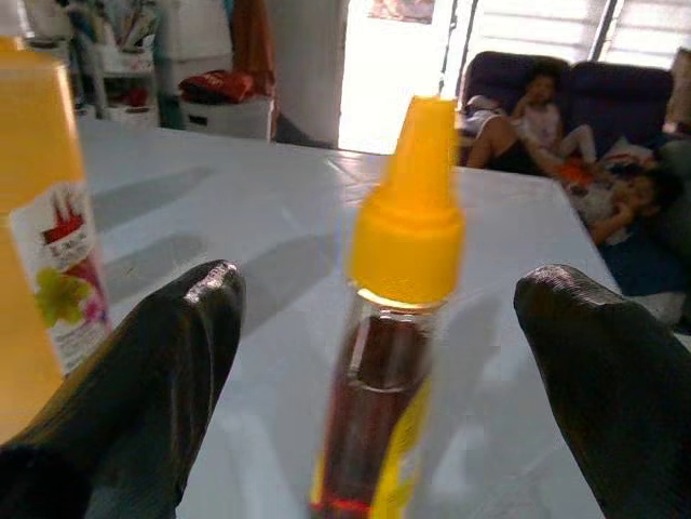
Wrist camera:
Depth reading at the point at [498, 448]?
Approximately 21.0 cm.
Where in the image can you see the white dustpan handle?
Not in the image.
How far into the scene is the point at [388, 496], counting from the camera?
Approximately 14.7 cm.
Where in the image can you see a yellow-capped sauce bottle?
[385, 324]
